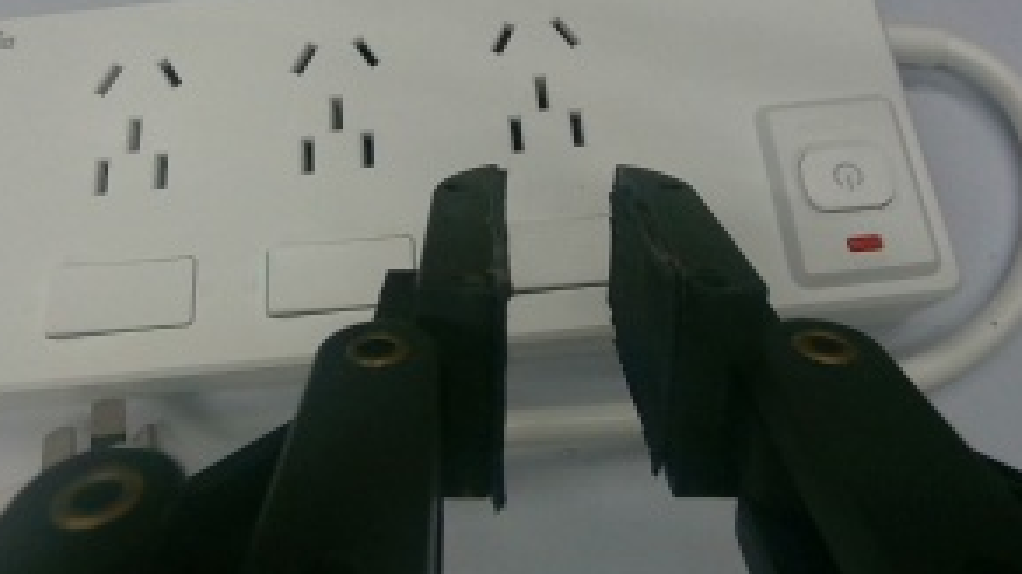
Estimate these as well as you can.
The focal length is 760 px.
**Question:** Which way would you flick the plug, left or right from the camera's view, to widen its gap to the power button at pixel x=848, y=176?
**Answer:** left

**Question:** Sliding the plug away from the power button at pixel x=848, y=176? Push it right or left, as the camera sees it?
**Answer:** left

